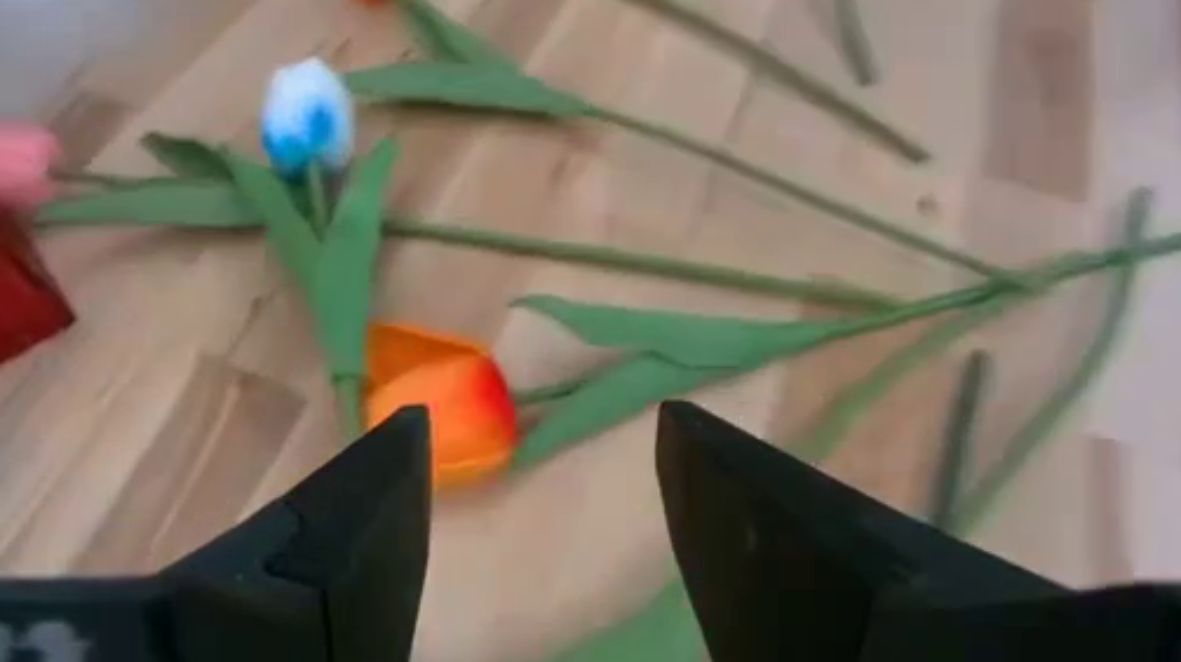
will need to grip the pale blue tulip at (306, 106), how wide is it roughly 3.0 cm
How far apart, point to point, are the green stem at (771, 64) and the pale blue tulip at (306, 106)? roughly 19.7 cm
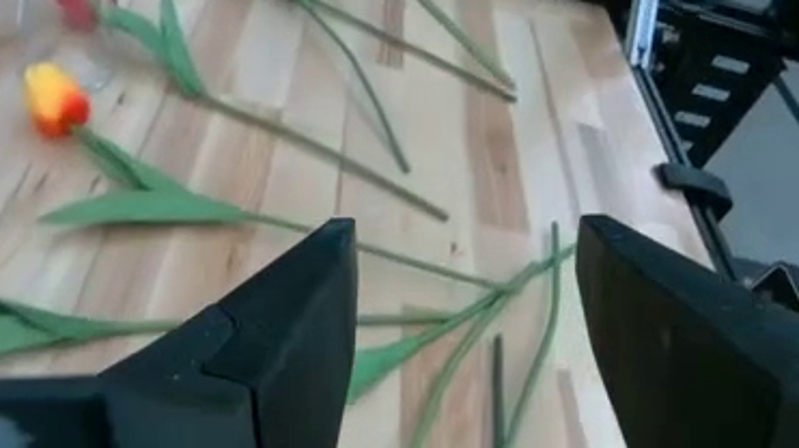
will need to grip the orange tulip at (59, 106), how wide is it roughly 2.9 cm
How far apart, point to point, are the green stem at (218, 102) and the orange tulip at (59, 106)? roughly 10.5 cm
